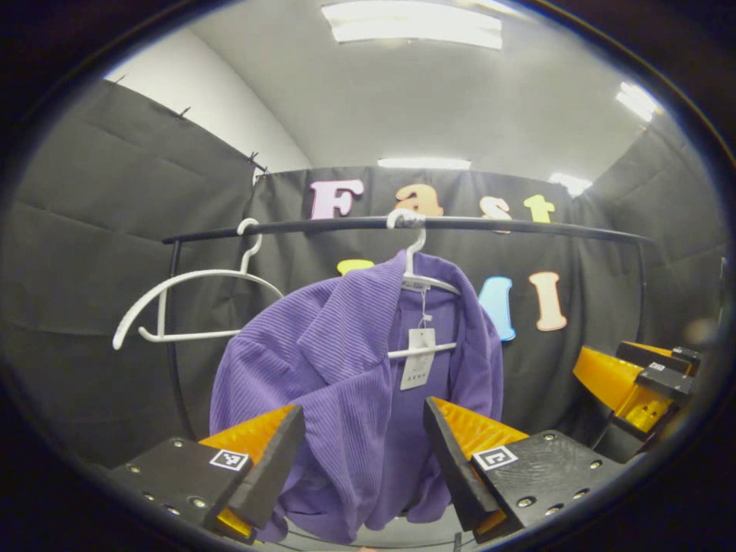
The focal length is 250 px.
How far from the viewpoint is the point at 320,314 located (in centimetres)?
22.4

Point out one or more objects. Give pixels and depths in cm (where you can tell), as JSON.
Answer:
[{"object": "empty hanger", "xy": [188, 303]}, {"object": "black rail", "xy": [518, 226], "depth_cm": 29.4}, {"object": "purple jacket", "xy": [357, 384], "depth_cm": 21.8}, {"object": "white hanger", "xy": [422, 280]}]

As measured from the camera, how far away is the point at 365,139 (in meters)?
2.429

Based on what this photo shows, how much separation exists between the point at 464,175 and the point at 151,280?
1548 millimetres

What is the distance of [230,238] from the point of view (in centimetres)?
110.2

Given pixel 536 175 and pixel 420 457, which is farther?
pixel 536 175

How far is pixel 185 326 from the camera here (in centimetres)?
80.8

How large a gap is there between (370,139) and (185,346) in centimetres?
280.3

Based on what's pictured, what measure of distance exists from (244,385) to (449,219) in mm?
321

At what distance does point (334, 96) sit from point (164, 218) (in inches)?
80.53

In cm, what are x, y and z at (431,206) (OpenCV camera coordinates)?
(31.3, -38.7, 113.7)

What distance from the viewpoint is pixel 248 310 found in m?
1.041

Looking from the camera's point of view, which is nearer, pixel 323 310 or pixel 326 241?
pixel 323 310

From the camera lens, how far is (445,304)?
0.343m

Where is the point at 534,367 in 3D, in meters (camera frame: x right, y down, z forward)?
(0.650, 0.396, 0.725)

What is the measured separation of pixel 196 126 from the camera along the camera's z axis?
2.602 feet

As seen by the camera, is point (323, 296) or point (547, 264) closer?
point (323, 296)

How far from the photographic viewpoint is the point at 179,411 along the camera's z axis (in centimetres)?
35.9
